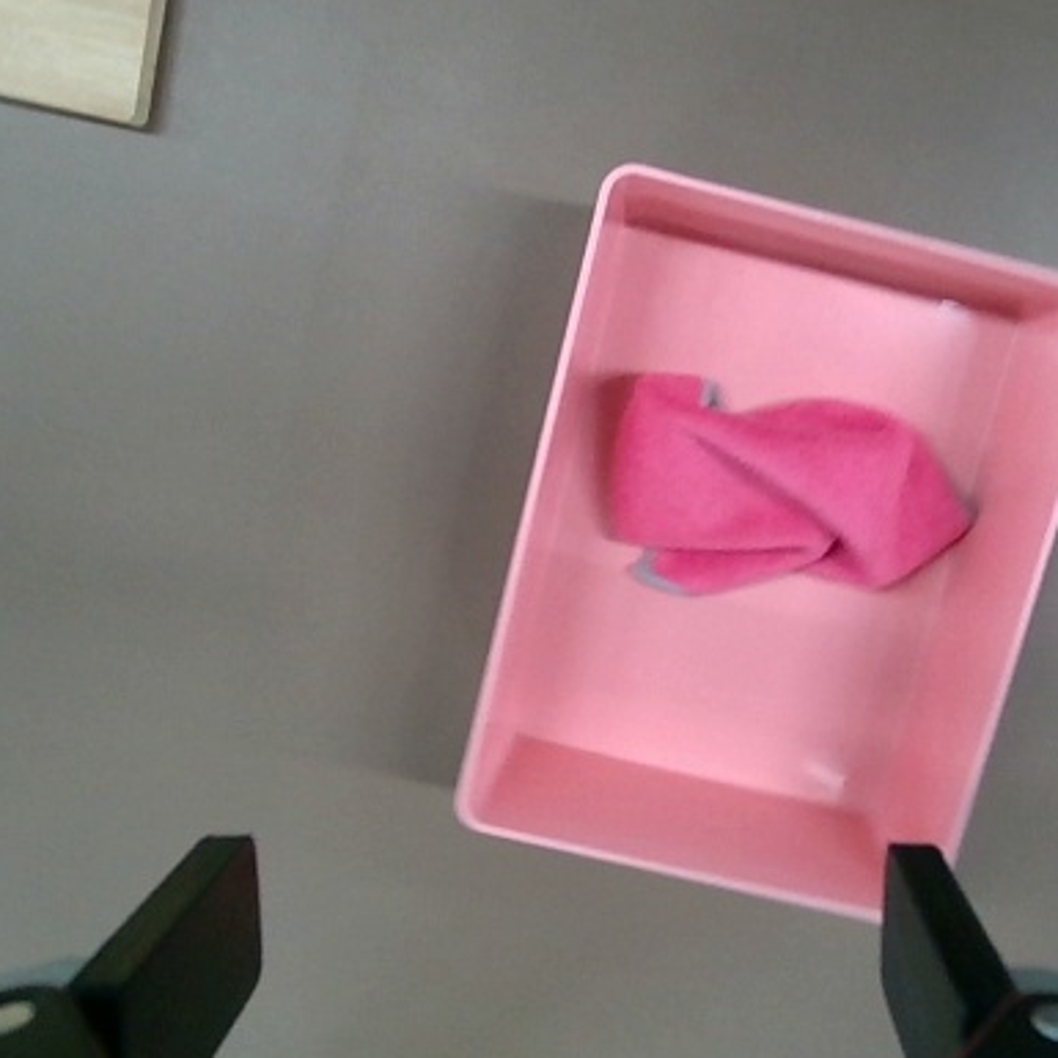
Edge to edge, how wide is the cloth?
9.7 centimetres
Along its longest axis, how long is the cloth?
19.7 centimetres
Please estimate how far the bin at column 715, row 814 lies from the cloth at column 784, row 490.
18.3 centimetres
